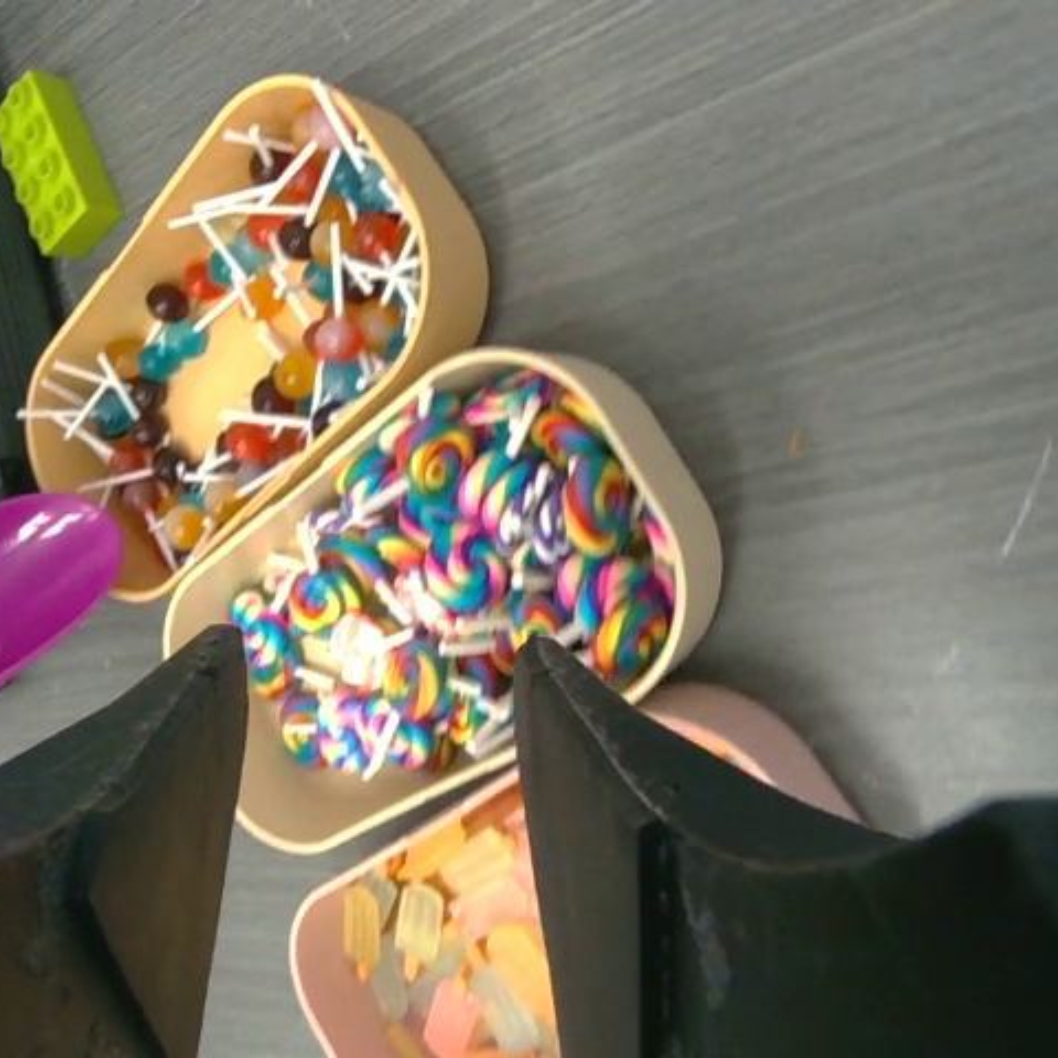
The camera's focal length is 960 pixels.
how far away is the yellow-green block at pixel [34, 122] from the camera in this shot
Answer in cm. 36.7
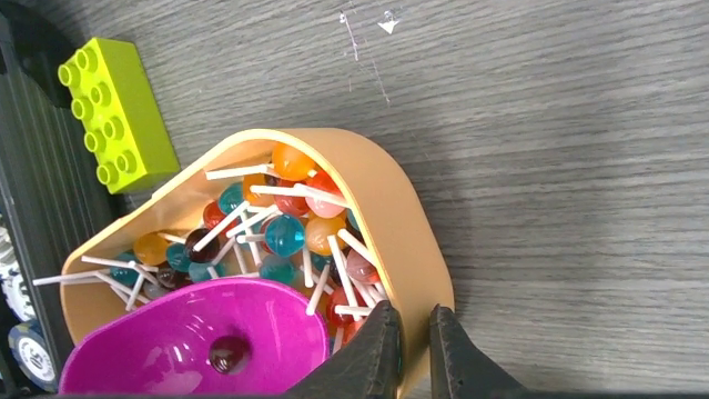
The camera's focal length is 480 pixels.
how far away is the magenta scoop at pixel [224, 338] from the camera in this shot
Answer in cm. 19.5
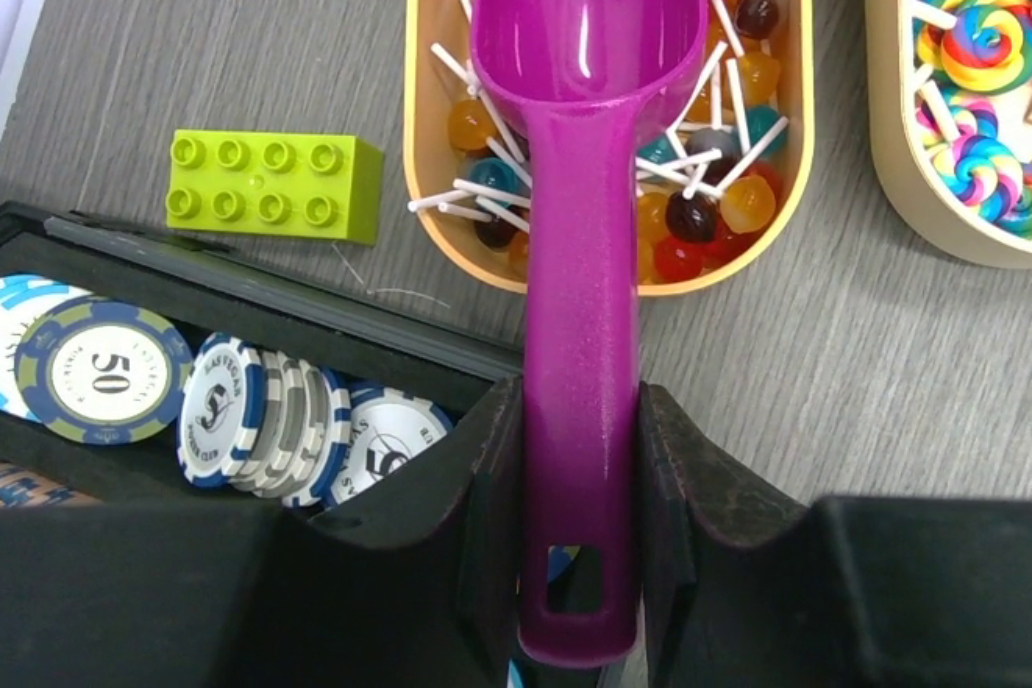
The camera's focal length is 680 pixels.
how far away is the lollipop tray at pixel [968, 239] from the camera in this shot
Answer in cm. 16.0
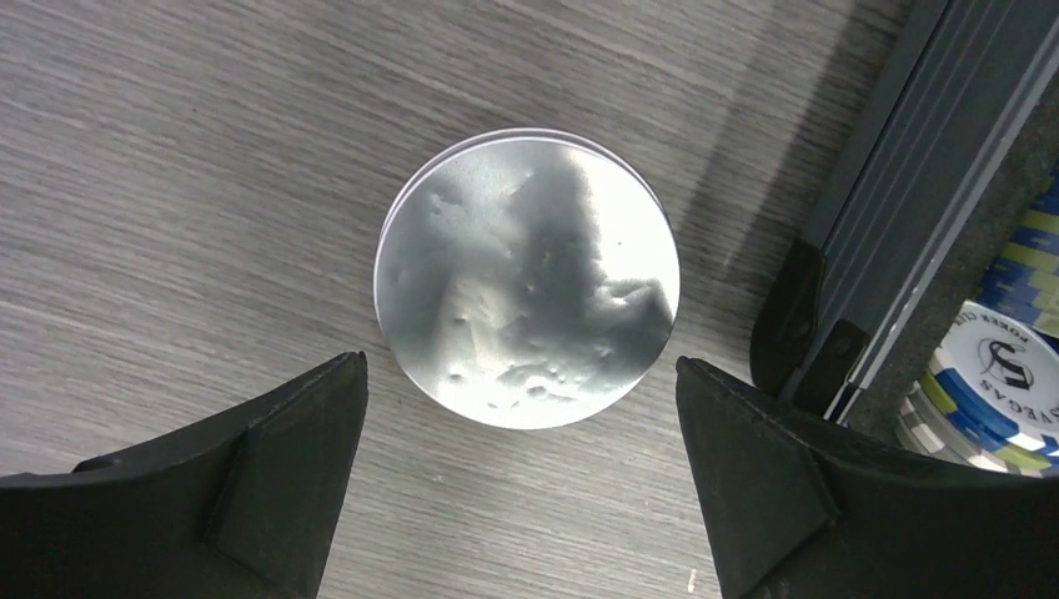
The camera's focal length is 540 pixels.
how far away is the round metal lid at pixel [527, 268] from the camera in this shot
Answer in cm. 14.2
